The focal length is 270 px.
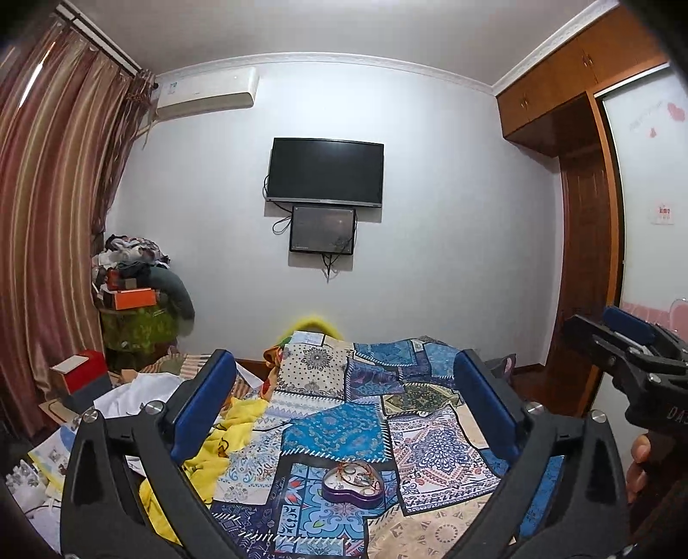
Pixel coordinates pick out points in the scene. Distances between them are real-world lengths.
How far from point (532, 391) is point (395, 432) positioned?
75.96 inches

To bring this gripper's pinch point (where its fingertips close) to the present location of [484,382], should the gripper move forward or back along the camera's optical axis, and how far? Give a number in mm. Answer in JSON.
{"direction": "back", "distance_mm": 42}

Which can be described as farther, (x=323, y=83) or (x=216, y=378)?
(x=323, y=83)

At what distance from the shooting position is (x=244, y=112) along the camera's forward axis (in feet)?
5.116

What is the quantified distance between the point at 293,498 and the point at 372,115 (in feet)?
6.642

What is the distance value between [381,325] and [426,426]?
1.269 m

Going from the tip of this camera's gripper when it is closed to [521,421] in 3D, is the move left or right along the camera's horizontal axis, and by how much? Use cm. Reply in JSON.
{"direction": "right", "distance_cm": 5.8}

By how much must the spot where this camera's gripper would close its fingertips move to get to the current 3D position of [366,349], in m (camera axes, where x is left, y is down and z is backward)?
(-0.090, 0.268, -0.947)

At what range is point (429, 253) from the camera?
5.734ft

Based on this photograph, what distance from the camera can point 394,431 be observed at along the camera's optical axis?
50.7 centimetres

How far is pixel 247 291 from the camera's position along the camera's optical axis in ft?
5.529

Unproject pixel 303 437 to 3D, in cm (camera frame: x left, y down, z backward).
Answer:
(8.3, 32.2, -46.0)

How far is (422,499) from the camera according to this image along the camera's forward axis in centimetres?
27.5

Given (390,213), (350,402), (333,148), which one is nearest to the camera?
(350,402)

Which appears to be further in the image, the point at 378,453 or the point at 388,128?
the point at 388,128

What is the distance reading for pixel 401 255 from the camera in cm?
173.5

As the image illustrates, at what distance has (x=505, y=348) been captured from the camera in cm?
188.6

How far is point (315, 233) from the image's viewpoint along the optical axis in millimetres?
1607

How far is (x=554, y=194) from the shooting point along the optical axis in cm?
179.4

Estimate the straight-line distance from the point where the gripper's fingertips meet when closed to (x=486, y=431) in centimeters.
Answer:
8.0

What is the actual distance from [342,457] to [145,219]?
2057 millimetres

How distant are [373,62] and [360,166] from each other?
1.007 m

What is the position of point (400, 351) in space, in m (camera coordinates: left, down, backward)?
(-0.237, 0.317, -1.084)

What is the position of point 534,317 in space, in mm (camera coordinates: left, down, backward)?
(-1674, 355, -1878)

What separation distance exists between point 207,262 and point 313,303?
0.793m

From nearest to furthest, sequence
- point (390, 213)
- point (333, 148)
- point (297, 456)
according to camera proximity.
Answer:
point (297, 456) < point (333, 148) < point (390, 213)
